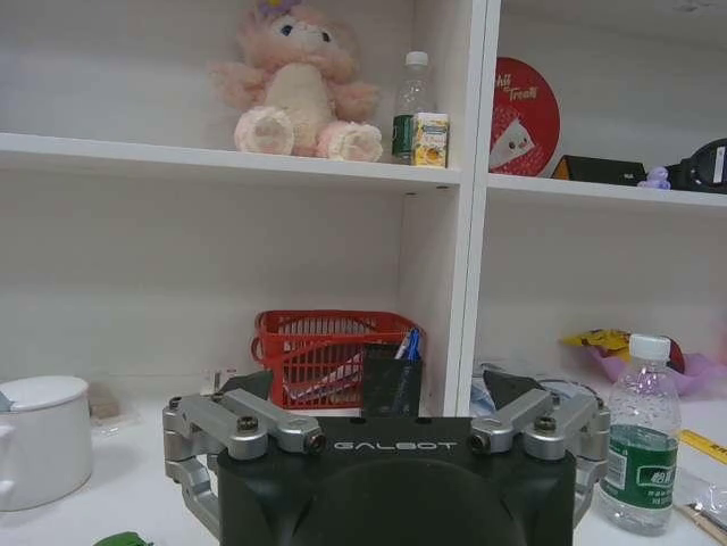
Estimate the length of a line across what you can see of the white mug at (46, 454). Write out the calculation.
Real span ≈ 11.7 cm
Opposite edges: (46, 377), (46, 502)
Apparent span = 502 - 377 = 125 px
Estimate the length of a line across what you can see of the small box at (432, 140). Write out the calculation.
Real span ≈ 4.6 cm
Opposite edges: (414, 139), (448, 141)
Apparent span = √((448 - 414)² + (141 - 139)²) = 34 px
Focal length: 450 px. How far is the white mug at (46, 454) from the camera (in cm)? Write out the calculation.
Distance = focal length × real span / apparent span = 450 × 11.7 / 125 = 42.1 cm
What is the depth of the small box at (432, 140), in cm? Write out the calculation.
Distance = focal length × real span / apparent span = 450 × 4.6 / 34 = 60.9 cm
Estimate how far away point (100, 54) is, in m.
0.67
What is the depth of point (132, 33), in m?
0.68
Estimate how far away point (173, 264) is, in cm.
73.2
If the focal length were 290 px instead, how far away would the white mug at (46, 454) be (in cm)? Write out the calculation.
Distance = focal length × real span / apparent span = 290 × 11.7 / 125 = 27.1 cm
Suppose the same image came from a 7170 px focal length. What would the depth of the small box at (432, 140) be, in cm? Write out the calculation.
Distance = focal length × real span / apparent span = 7170 × 4.6 / 34 = 970.1 cm
